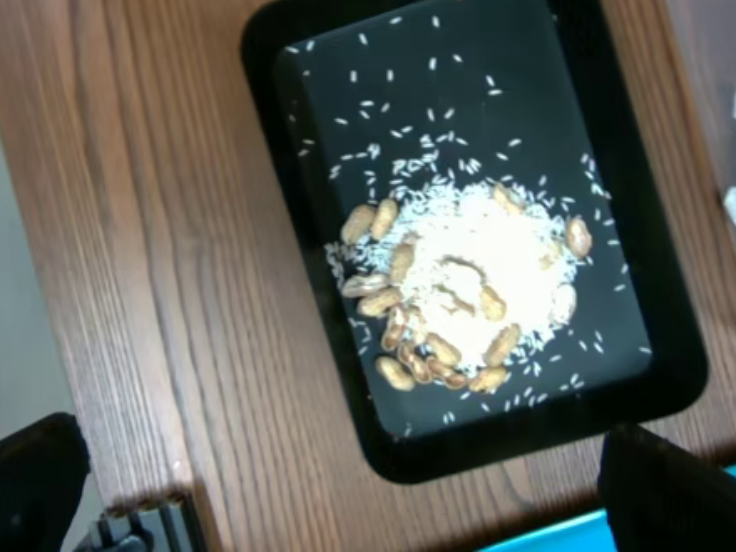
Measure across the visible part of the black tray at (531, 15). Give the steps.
True size ≈ 19.3 cm
Edges: (302, 257), (645, 153)
Size in pixels = √((645 − 302)² + (257 − 153)²) = 358 px
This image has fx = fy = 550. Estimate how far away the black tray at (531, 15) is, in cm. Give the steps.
Distance from the camera = focal length × true size / size in pixels = 550 × 19.3 / 358 = 29.7 cm
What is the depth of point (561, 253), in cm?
31.6
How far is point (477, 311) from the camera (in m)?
0.312
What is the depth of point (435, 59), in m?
0.321
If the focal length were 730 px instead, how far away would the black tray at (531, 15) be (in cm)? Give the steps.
Distance from the camera = focal length × true size / size in pixels = 730 × 19.3 / 358 = 39.4 cm
